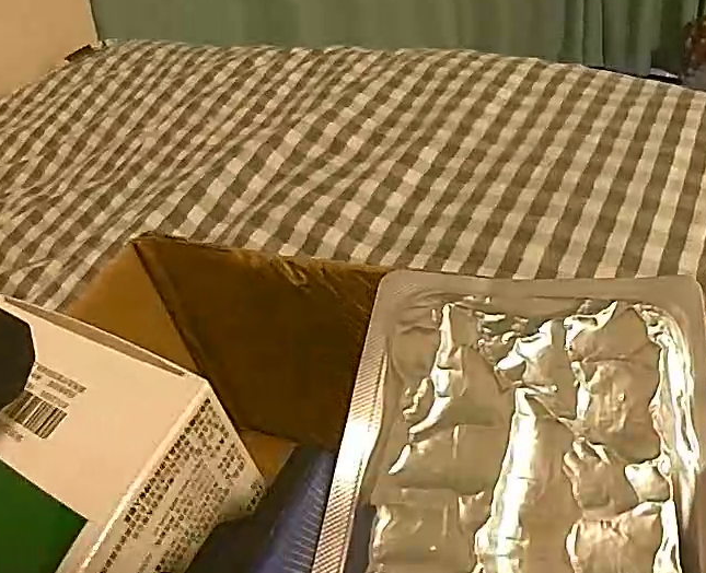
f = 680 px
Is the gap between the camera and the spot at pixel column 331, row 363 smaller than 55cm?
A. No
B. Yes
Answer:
B
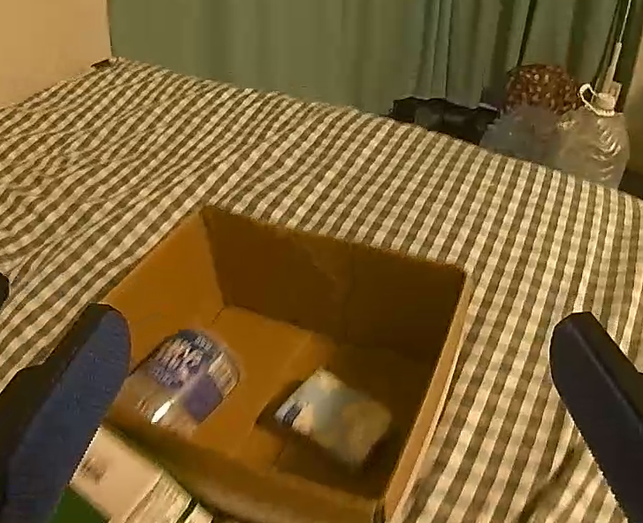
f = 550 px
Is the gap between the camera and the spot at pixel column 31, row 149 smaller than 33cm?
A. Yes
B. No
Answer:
B
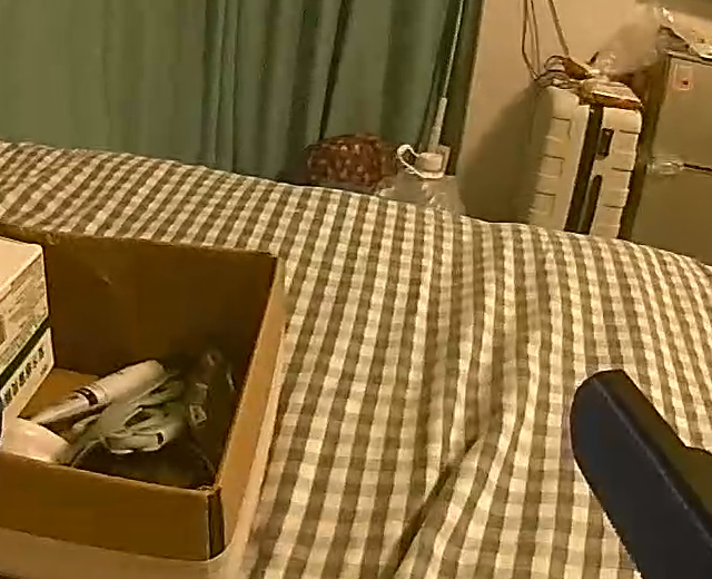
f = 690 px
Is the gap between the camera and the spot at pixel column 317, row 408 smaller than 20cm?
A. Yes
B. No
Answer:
B
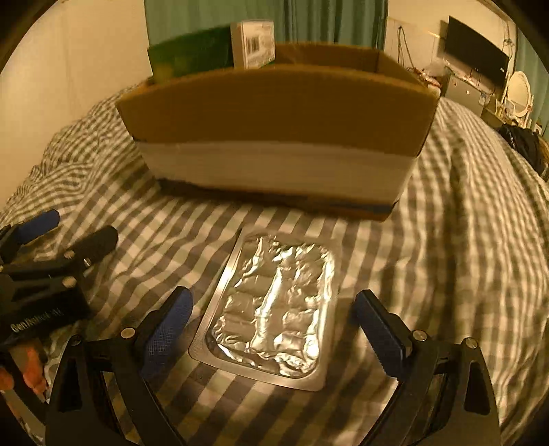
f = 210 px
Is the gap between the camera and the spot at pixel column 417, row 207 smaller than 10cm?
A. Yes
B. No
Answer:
B
